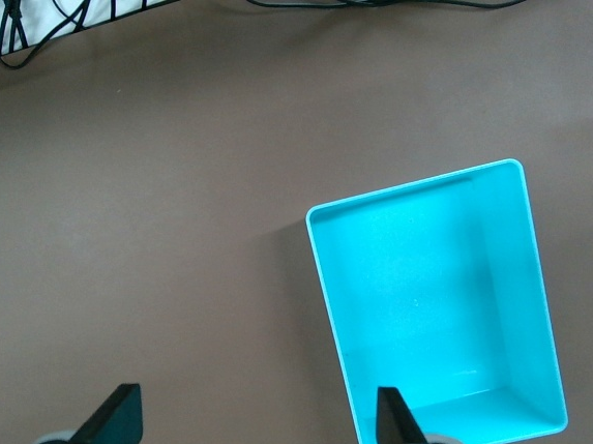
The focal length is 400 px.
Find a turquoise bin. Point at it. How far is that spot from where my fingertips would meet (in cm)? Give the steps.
Where the fingertips would meet: pixel (262, 395), depth ≈ 16.4 cm
Turquoise bin: pixel (427, 263), depth ≈ 53.9 cm
Ahead = object depth - fingertip depth = 53.9 - 16.4 = 37.5 cm
Right of the fingertips ≈ 19.8 cm
Down from the fingertips ≈ -4.2 cm
Distance = sqrt(ahead^2 + right^2 + down^2) = sqrt(37.5^2 + 19.8^2 + (-4.2)^2) = 42.6 cm
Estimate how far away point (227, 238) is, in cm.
54.3
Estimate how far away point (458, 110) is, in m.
0.525
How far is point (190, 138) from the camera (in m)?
0.534
